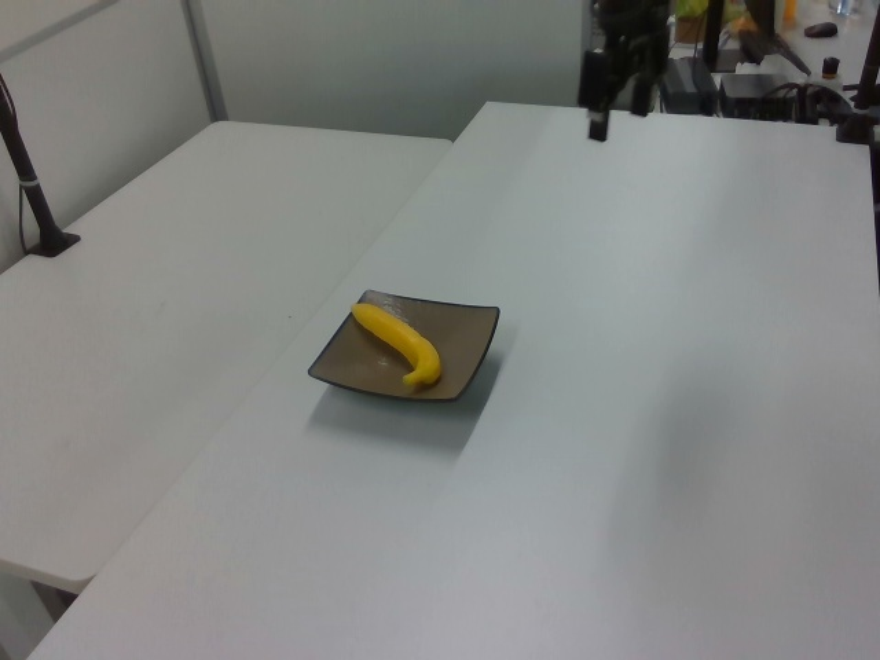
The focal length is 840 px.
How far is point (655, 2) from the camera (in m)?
0.858
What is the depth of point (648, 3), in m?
0.857
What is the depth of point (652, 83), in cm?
97.1
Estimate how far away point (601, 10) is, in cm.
88.8
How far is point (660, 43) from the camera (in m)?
0.951
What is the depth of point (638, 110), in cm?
99.8
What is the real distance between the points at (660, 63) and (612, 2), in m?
0.131
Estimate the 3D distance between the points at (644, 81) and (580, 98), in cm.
12.0
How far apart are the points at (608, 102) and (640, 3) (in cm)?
10.4
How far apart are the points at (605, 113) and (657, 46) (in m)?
0.117
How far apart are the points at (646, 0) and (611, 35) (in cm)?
4.9
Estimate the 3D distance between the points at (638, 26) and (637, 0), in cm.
2.7
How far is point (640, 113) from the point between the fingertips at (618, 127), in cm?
4.4
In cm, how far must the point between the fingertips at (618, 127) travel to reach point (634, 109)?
4.4
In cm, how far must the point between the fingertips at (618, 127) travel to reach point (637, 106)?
4.5
